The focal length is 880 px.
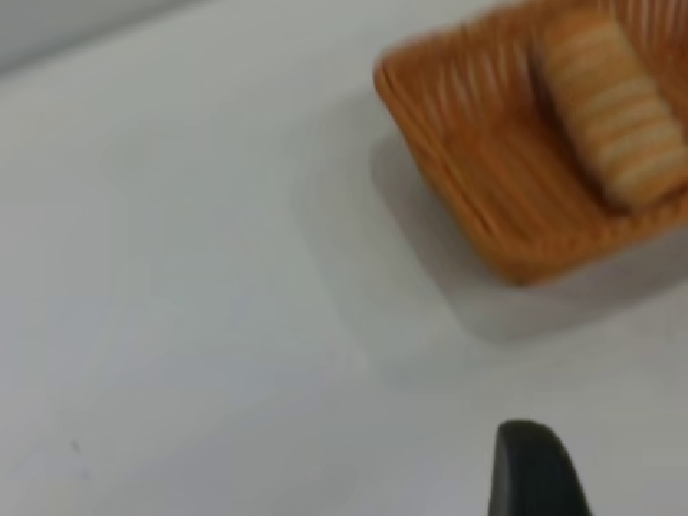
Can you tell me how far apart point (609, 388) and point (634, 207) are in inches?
4.79

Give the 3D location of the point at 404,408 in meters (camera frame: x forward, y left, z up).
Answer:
(0.557, -0.038, -0.096)

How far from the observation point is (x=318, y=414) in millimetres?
560

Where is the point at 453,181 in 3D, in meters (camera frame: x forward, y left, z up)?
(0.538, -0.066, 0.046)

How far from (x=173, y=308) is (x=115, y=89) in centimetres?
23.0

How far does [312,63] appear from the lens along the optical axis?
29.06 inches

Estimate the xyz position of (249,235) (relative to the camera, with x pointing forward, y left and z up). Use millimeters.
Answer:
(645, 70, 17)

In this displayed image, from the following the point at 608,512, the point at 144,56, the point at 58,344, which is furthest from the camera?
the point at 144,56

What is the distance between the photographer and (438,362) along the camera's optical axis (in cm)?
57.2

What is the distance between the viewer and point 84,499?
1.788 ft

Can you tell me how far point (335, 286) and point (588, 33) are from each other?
0.799 ft

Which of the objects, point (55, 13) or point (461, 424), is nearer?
point (461, 424)

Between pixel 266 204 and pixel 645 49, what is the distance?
30.3cm

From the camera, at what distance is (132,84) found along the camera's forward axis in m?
0.75

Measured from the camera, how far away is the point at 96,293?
2.067 feet

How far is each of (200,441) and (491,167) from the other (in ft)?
0.91

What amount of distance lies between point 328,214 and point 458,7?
0.781 ft

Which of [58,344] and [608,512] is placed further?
[58,344]

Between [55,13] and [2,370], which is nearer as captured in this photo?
[2,370]

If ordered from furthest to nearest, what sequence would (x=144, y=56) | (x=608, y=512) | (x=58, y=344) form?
(x=144, y=56) → (x=58, y=344) → (x=608, y=512)

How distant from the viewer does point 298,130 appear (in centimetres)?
69.6

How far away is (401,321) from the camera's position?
0.59 metres

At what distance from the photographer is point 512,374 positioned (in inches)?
22.16
